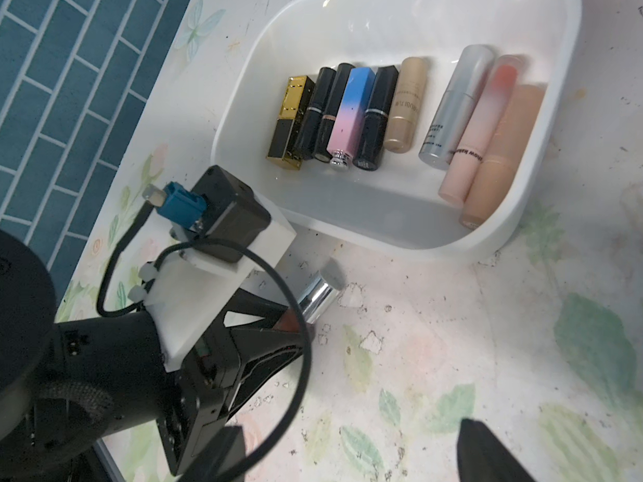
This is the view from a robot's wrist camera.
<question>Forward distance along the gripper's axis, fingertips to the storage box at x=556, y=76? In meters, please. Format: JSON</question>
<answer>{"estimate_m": 0.114}</answer>
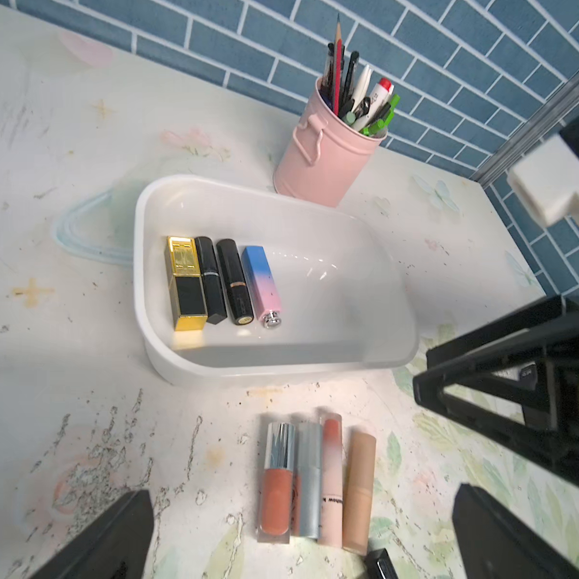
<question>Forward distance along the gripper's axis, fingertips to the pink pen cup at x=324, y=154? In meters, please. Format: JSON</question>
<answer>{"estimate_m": 0.323}</answer>
